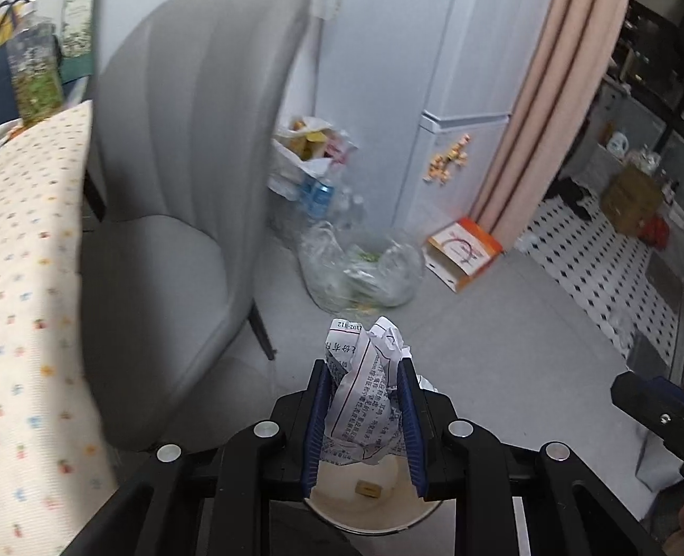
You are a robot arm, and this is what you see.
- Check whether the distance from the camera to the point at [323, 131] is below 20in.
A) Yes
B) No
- B)
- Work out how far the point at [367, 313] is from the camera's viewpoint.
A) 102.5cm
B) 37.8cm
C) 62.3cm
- A)
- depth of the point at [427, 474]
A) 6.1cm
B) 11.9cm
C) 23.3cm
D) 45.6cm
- A)
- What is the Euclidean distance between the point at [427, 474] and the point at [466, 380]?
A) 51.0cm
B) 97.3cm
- B)
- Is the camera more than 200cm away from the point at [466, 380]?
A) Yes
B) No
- B)
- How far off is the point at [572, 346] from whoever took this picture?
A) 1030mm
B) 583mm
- A)
